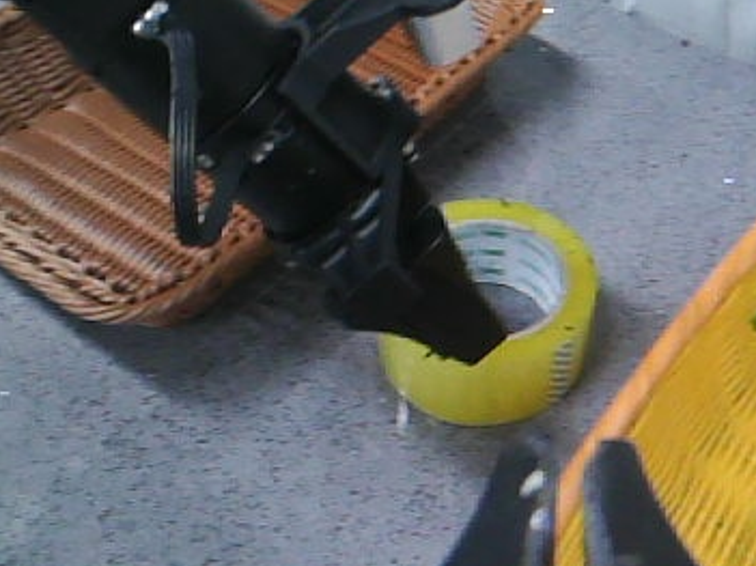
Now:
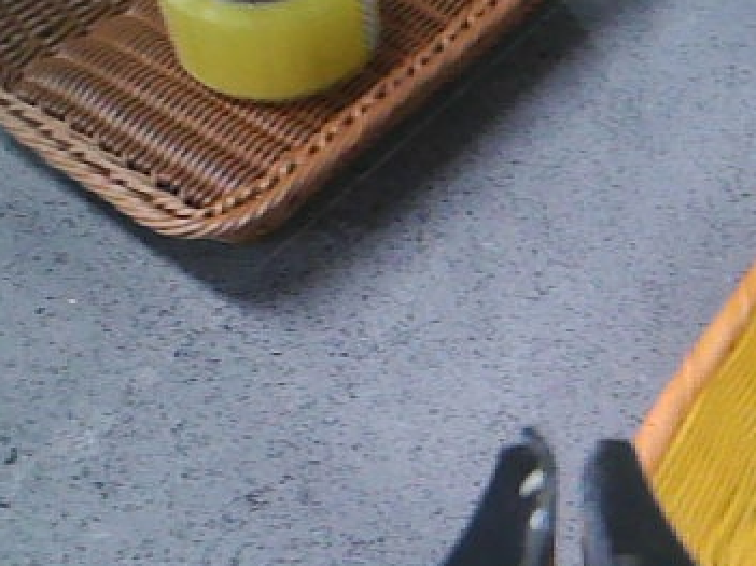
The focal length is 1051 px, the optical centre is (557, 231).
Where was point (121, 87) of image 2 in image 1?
[57, 178]
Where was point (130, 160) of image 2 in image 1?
[61, 248]
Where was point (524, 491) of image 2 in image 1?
on the gripper
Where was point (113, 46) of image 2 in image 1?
[51, 139]
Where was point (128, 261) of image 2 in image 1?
[59, 352]
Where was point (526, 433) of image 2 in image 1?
[442, 511]
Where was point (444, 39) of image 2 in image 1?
hidden
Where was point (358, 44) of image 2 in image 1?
hidden
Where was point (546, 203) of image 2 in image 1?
hidden
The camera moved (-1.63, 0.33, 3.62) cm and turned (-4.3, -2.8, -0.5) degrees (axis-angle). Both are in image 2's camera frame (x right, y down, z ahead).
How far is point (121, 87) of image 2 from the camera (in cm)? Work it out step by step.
In image 1: (57, 178)
Lens distortion: small
With the camera's turn undone = (57, 178) rotated by (4.3, 2.8, 0.5) degrees = (116, 96)
Disparity in y = 96 - 87 = 9 px, too small to triangulate
Estimated depth: about 56.1 cm
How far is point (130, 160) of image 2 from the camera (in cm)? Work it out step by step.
In image 1: (61, 248)
Lens distortion: small
With the camera's turn undone = (61, 248) rotated by (4.3, 2.8, 0.5) degrees = (122, 165)
Disparity in x = 122 - 130 = -8 px, too small to triangulate
Estimated depth: about 52.7 cm
